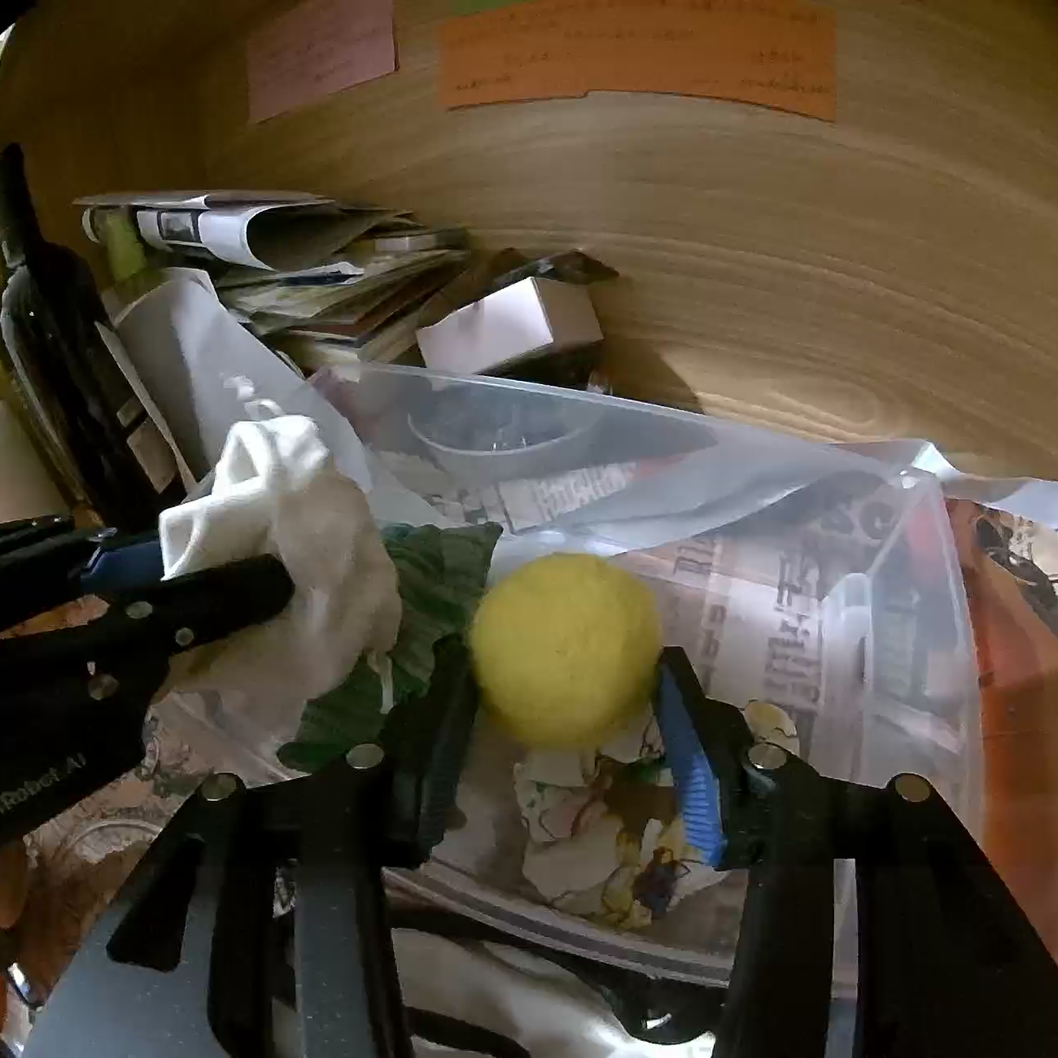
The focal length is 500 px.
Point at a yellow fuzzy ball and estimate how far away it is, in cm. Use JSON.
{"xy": [568, 648], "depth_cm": 10.1}
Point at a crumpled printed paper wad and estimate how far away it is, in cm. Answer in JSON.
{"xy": [617, 847], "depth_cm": 12.3}
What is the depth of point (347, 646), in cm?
12.6
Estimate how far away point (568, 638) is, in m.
0.102
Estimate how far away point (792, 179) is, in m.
0.171
